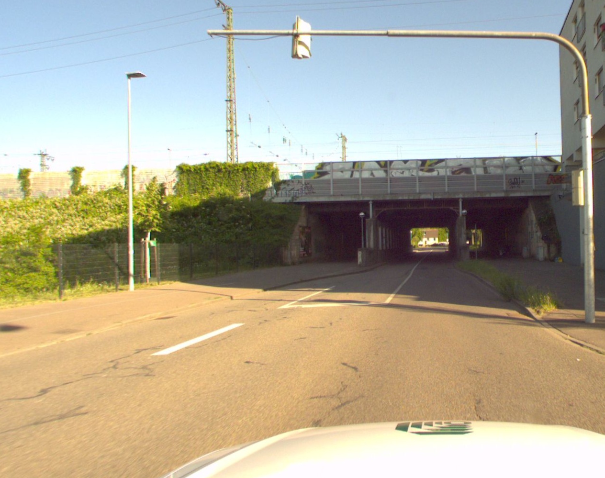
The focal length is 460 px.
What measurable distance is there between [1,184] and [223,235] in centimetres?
2533

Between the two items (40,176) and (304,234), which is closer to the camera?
(304,234)

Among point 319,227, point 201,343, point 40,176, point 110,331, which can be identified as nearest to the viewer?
point 201,343

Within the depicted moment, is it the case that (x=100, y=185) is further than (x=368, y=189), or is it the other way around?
(x=100, y=185)

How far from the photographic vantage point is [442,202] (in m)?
40.1

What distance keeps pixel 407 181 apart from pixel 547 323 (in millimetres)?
31817

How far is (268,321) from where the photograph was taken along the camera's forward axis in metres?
11.0

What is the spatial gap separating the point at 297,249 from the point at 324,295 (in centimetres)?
2429

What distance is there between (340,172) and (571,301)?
31.7 metres

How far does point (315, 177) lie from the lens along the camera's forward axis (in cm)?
4189

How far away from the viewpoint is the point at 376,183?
40196mm

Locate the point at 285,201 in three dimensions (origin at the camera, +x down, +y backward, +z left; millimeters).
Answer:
(-3194, -42340, 1085)

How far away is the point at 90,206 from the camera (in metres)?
44.1

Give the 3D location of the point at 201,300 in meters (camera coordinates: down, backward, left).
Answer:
(1.96, -16.35, 3.01)

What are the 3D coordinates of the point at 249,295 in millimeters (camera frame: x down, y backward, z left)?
(2145, -19049, 1818)

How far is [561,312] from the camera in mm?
9485

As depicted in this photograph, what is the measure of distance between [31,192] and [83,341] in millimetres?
45301

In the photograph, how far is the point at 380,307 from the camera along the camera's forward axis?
1193 cm

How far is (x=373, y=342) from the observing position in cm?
759

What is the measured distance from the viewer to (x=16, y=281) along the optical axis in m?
33.1

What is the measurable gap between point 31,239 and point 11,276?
269 centimetres

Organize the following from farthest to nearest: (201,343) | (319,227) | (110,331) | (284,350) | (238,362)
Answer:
1. (319,227)
2. (110,331)
3. (201,343)
4. (284,350)
5. (238,362)

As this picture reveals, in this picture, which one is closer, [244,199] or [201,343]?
[201,343]
